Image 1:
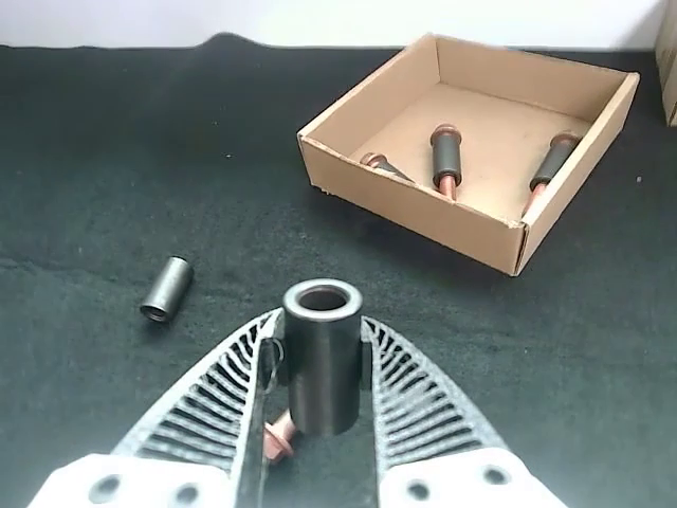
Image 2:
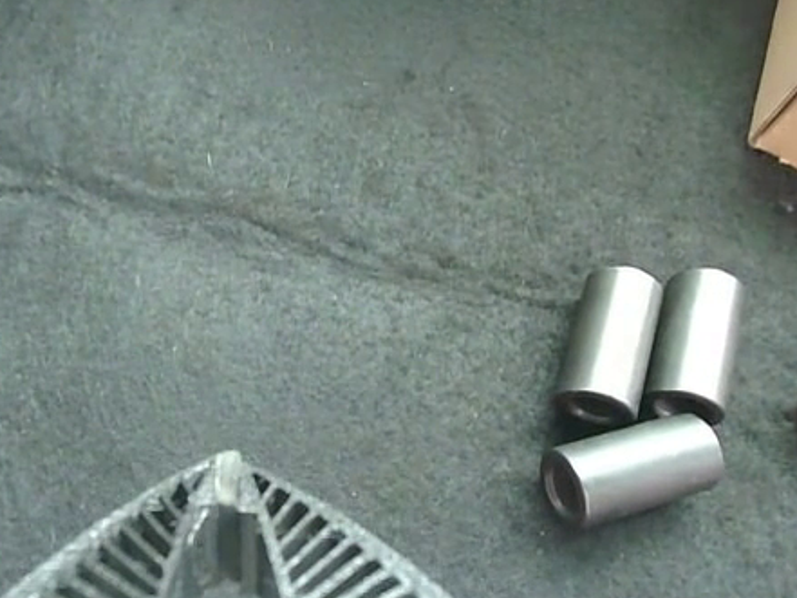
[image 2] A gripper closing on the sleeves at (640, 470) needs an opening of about 1.8 cm.
